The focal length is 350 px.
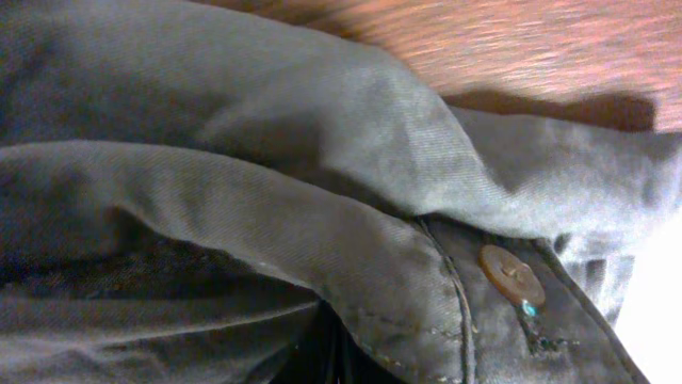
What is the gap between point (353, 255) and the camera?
0.255 ft

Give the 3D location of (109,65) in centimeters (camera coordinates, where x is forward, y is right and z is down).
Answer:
(8.1, -5.4, -3.0)

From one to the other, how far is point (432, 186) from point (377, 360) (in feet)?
0.15

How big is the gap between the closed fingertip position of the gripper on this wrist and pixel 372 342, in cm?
3.1

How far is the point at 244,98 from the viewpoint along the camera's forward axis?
3.32 inches

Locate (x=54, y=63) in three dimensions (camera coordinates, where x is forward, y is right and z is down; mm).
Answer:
(81, -67, -30)

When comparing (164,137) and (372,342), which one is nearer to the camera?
(372,342)

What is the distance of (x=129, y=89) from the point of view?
83mm

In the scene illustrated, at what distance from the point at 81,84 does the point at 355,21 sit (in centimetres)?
6.8

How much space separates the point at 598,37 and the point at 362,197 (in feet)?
0.22

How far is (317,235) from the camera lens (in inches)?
3.14

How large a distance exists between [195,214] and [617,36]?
10.9cm

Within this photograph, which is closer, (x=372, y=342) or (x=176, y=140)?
(x=372, y=342)

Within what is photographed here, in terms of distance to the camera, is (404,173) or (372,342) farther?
(404,173)

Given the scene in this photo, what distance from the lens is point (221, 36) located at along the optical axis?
79 millimetres

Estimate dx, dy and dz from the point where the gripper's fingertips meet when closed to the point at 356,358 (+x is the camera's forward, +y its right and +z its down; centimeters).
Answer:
(-3.4, 0.3, -0.5)

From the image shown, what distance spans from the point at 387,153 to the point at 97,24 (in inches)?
2.89

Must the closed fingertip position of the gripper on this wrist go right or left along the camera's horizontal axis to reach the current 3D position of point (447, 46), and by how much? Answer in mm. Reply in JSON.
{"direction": "right", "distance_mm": 27}

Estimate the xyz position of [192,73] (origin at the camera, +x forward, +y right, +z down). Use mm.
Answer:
(82, -35, -28)

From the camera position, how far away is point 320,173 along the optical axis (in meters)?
0.09

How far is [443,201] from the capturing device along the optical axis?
0.295 ft

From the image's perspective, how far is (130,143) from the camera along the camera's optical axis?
0.08 meters

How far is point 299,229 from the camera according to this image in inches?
3.16
